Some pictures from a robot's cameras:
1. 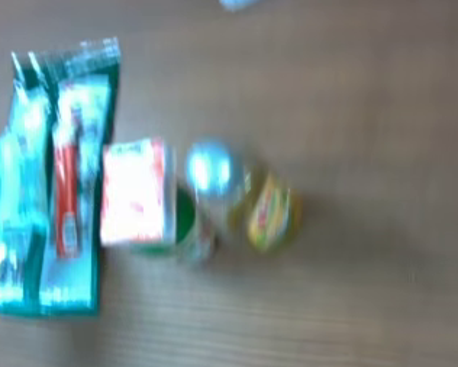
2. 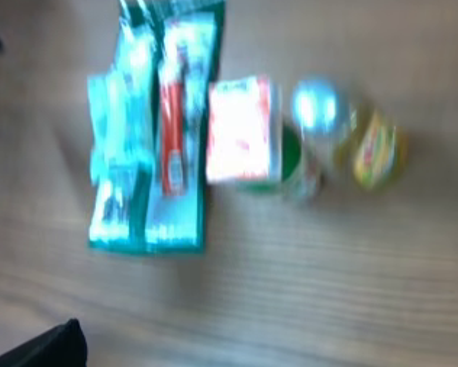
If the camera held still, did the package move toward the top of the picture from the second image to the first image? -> no
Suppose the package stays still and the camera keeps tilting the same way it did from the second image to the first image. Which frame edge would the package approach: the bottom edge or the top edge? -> the bottom edge
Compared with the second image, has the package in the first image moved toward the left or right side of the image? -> left
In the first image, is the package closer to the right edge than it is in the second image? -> no
